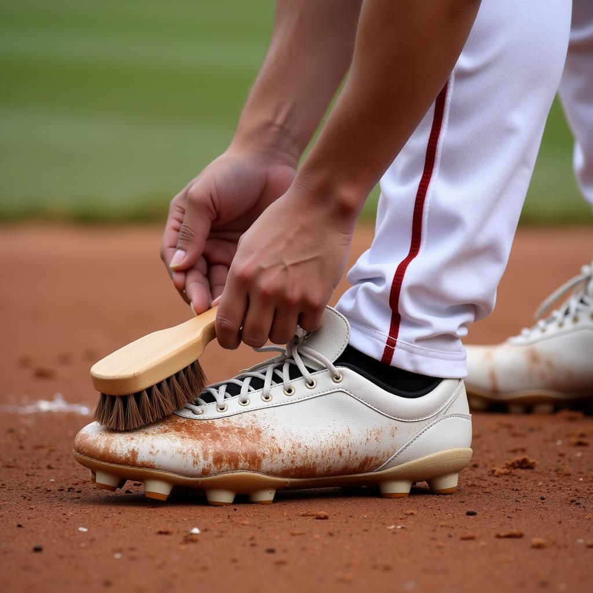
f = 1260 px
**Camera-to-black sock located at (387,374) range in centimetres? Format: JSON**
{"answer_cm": 95.2}

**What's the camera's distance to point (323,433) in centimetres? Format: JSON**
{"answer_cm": 93.9}

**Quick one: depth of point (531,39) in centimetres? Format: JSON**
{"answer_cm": 92.1}

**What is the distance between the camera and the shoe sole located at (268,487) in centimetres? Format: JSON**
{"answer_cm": 93.0}

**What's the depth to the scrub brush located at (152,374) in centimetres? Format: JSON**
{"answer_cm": 91.4}

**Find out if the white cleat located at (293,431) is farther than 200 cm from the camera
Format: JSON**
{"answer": false}

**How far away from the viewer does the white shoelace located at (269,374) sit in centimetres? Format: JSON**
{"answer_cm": 96.1}

